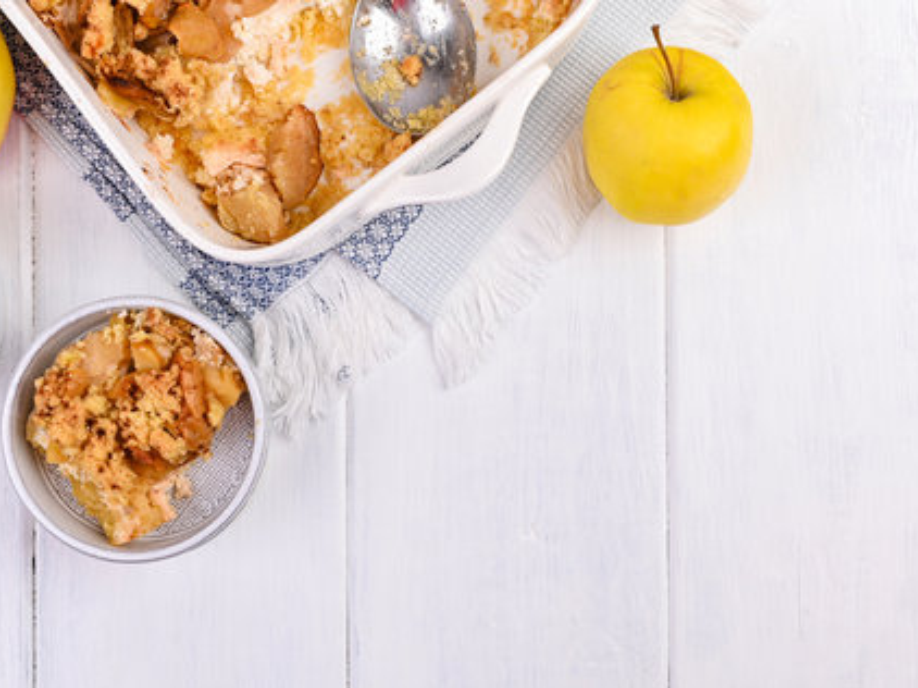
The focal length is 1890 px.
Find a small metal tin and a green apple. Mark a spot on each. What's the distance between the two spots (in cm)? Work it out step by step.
Small metal tin: pixel (205, 475), depth ≈ 84.1 cm
Green apple: pixel (668, 136), depth ≈ 79.5 cm
Offset in the image plane ≈ 24.8 cm
Depth offset = 84.1 − 79.5 = 4.6 cm
Straight-line distance = √(offset in the image plane² + depth offset²) = √(24.8² + 4.6²) = 25.2 cm
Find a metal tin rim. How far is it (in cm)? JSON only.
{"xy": [255, 416], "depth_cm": 82.2}
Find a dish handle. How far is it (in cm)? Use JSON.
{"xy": [473, 157], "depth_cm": 77.1}
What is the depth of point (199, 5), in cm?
83.9
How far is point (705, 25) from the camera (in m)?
0.856
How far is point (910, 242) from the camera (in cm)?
87.2
